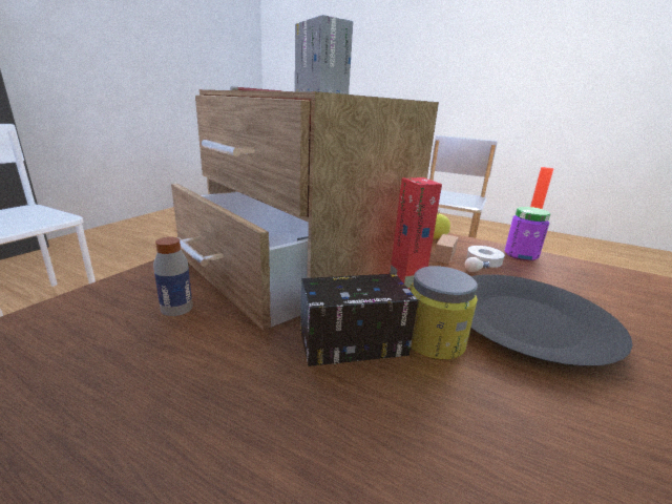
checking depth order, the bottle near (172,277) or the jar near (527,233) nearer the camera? bottle
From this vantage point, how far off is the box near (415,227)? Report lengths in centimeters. 49.8
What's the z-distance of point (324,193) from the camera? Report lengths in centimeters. 44.3
